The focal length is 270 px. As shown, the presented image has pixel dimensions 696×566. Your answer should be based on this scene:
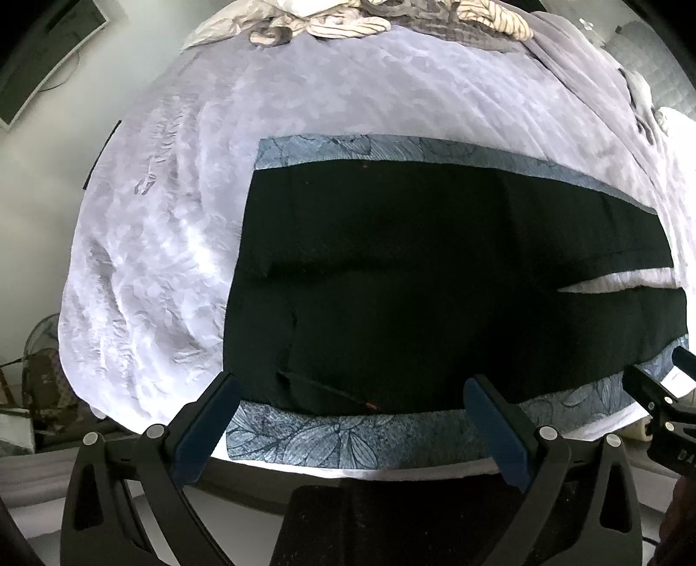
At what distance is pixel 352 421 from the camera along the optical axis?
0.740 feet

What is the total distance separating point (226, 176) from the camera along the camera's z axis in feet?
1.069

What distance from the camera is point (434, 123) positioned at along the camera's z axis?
0.328 metres

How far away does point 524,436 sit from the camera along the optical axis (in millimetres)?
63

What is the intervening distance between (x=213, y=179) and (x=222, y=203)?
55 mm

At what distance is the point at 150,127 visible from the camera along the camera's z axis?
370mm

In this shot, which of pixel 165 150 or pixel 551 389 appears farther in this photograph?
pixel 165 150

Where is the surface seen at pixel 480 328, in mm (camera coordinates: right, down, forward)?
(126, 33, 237)

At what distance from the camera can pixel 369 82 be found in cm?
35.5

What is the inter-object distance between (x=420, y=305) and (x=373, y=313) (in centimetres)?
4.6

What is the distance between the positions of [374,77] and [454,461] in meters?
0.565

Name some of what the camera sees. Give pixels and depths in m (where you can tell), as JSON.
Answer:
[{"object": "dark screen", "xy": [39, 65]}, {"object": "pale lilac bedspread", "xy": [173, 226], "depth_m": 0.319}, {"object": "blue leaf-patterned mat", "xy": [348, 439], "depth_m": 0.221}]

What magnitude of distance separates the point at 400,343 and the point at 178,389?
0.263m

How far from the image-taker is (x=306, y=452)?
218mm

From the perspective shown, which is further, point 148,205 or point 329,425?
point 148,205

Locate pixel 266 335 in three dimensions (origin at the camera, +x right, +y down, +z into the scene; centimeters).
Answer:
(-8.1, 4.0, 25.2)

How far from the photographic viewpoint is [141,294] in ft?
0.974
